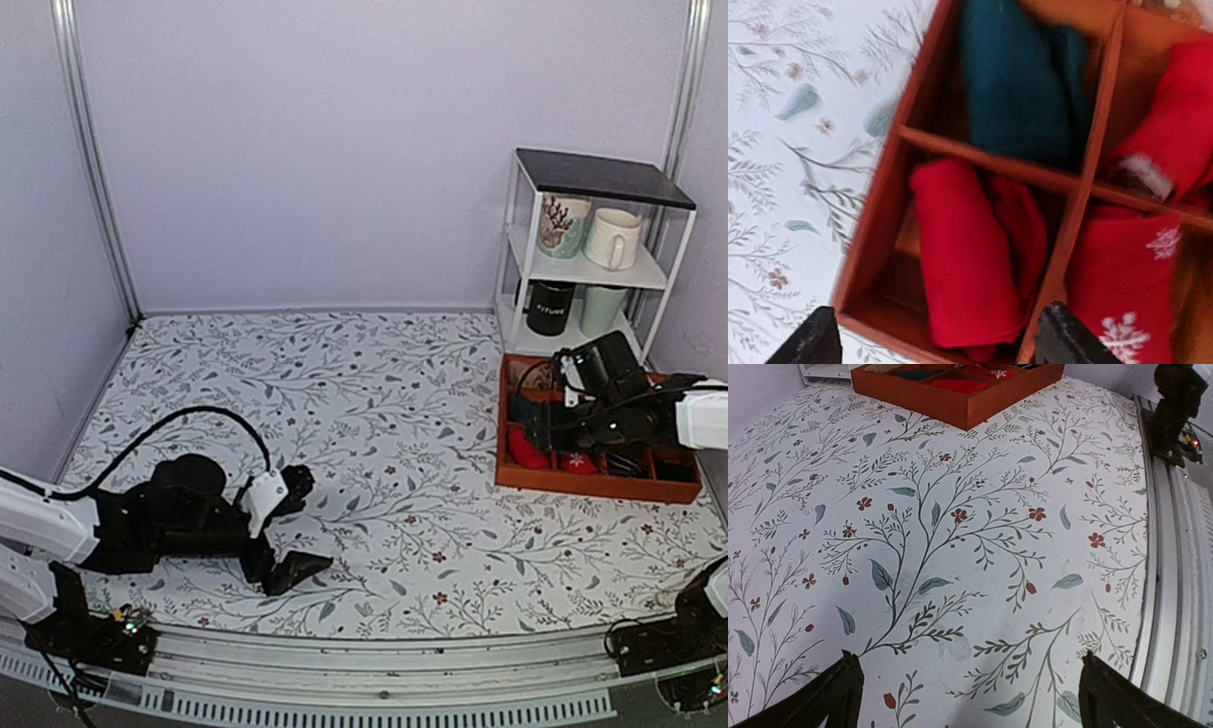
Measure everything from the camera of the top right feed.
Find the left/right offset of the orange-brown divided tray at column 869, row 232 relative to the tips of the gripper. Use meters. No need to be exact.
0.03m left
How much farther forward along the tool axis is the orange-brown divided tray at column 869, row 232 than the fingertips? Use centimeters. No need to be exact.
6cm
